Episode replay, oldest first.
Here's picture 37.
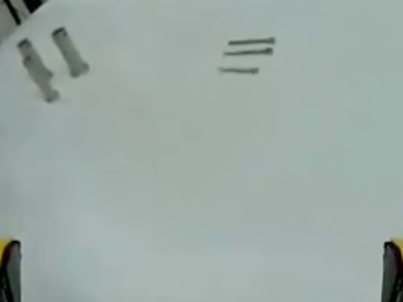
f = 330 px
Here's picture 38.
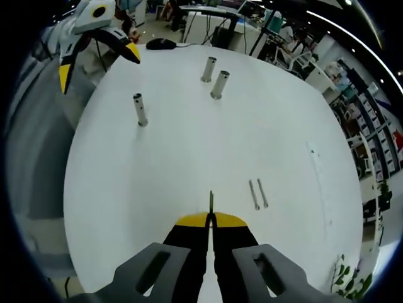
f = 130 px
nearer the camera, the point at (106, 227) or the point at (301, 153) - The point at (106, 227).
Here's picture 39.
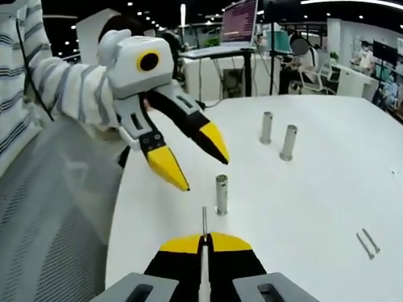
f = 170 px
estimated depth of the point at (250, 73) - 80.4cm.
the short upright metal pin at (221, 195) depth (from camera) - 19.0cm.
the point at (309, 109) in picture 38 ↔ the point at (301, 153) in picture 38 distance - 27.3cm.
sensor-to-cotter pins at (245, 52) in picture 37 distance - 32.6cm.
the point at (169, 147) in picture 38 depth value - 20.6cm.
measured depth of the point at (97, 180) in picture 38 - 15.3cm.
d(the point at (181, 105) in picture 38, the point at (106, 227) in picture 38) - 25.2cm.
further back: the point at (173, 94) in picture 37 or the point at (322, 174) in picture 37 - The point at (173, 94) in picture 37.
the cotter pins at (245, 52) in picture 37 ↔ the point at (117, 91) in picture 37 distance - 14.6cm.
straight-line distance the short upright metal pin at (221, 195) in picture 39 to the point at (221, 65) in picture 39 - 198.7cm.
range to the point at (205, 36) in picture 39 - 427.8cm.
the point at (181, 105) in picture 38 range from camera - 24.6cm.
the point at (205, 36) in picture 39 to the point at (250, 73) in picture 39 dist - 460.9cm.
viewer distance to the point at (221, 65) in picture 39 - 184.2cm.
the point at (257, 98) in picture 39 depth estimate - 55.8cm.
